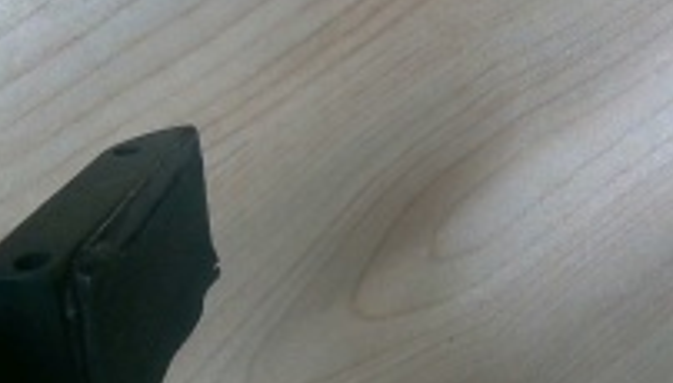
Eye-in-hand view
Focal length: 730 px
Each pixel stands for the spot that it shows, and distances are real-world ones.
how far is it the spot at (x=361, y=328) to the spot at (x=44, y=71)
8.7 cm

is the camera less than 10 cm away from the spot at (x=614, y=121)
no

The spot at (x=61, y=318) from the spot at (x=614, y=121), distance?
12.5 cm

Does the spot at (x=44, y=71) or the spot at (x=151, y=331) sit farther from the camera?
the spot at (x=44, y=71)

what is distance between the spot at (x=151, y=331) and the spot at (x=228, y=204)
7.5 cm

Can you tell how far the spot at (x=228, y=204) is from the camera?
16.1 cm

hey which is further back, the spot at (x=61, y=318) or the spot at (x=638, y=304)
the spot at (x=638, y=304)

